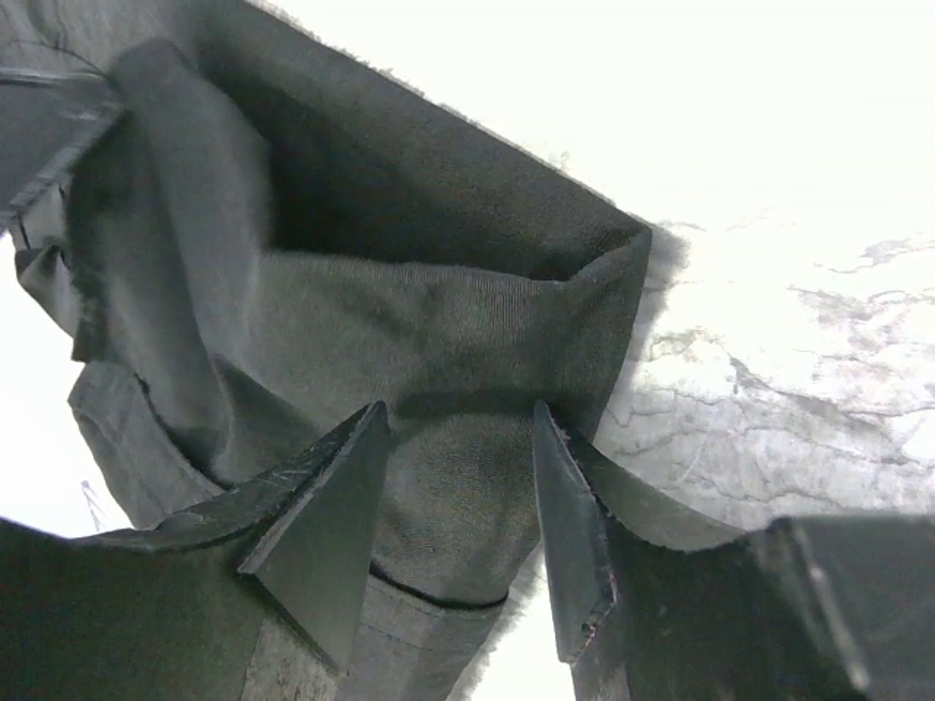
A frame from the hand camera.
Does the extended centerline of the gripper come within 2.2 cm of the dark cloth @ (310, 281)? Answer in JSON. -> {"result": false}
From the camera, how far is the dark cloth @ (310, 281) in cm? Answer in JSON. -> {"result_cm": 15}
